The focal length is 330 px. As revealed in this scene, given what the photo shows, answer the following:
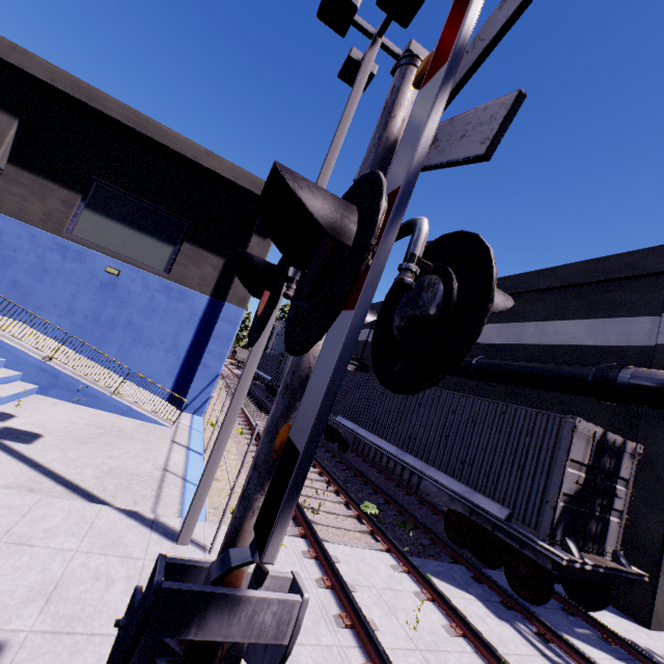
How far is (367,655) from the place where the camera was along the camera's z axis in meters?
4.18

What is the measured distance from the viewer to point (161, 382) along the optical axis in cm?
1421

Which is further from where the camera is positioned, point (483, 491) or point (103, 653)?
point (483, 491)

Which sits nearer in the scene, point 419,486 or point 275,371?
point 419,486

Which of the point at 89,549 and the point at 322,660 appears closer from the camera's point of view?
the point at 322,660

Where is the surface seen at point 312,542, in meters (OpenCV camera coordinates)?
(-0.37, 4.08, 6.45)

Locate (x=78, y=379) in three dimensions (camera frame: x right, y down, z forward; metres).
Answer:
(-7.83, 1.46, 10.25)

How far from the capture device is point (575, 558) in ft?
20.9

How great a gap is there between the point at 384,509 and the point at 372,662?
668 centimetres

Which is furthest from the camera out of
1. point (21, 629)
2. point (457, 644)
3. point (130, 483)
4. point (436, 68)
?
point (130, 483)

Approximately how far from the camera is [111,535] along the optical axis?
475 cm

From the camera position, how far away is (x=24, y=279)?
495 inches

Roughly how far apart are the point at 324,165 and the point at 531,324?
41.1ft

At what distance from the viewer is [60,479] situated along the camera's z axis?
588 centimetres

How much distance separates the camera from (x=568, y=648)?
5.85m

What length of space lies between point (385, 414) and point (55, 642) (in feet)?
37.4

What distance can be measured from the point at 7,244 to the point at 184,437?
10.1 metres

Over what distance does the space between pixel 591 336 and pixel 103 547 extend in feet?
48.9

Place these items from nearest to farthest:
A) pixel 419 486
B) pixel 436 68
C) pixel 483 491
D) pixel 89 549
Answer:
1. pixel 436 68
2. pixel 89 549
3. pixel 483 491
4. pixel 419 486

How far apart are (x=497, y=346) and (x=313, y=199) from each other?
16.7 m

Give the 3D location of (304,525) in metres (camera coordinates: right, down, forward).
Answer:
(-0.58, 4.08, 7.01)

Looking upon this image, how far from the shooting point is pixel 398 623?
507cm

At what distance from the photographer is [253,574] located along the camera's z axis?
1.71 meters
